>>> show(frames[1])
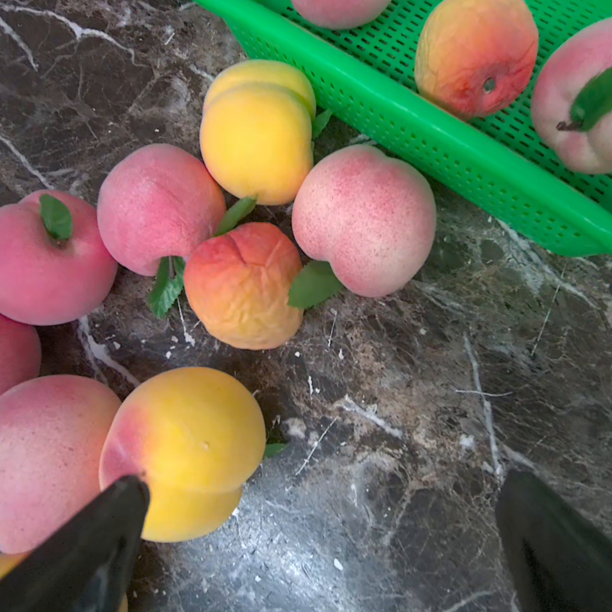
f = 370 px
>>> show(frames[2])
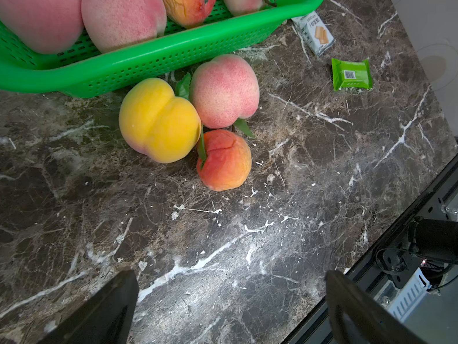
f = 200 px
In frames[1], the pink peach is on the left.
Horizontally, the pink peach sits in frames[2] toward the left.
